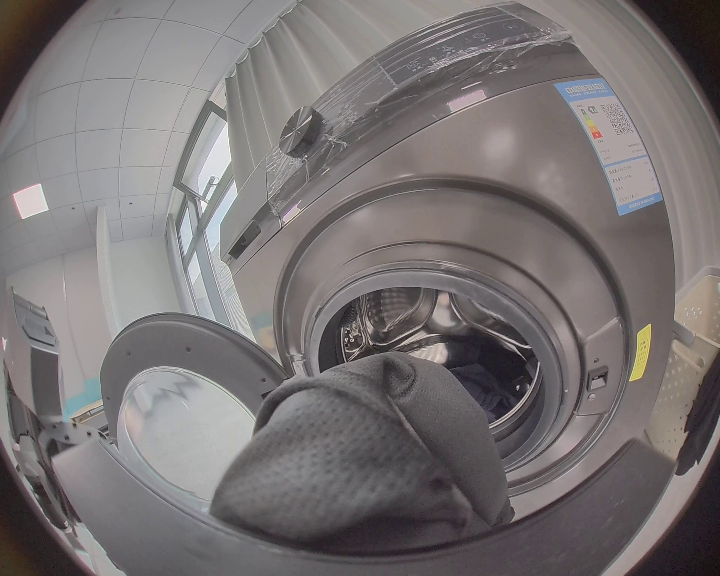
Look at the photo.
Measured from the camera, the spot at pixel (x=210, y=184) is 65 inches away.
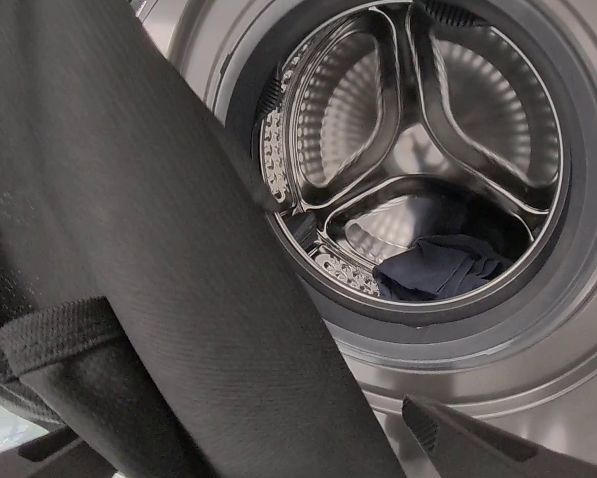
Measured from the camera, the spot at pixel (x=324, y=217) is 22 inches away.
